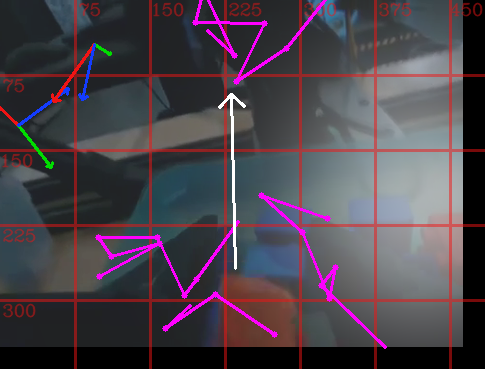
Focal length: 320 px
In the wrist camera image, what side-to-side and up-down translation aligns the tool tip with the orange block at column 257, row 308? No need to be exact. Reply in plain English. Needs 0.00 meters to the left and 0.04 meters down to point at the orange block at column 257, row 308.
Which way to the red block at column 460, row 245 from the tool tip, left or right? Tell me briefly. I'd say right.
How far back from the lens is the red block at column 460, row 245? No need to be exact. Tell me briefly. Somewhere near 0.14 meters.
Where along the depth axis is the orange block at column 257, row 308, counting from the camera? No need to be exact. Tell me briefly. I'd say 0.13 meters.
